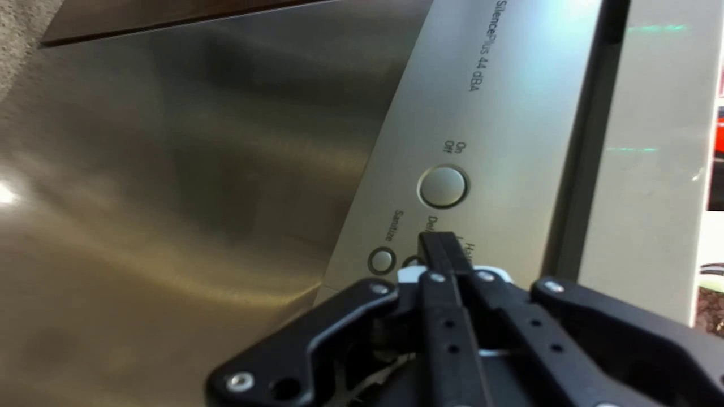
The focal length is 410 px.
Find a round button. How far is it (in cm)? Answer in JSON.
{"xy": [443, 185], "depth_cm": 18.6}
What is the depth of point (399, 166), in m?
0.197
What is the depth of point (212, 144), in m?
0.318
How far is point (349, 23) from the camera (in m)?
0.287
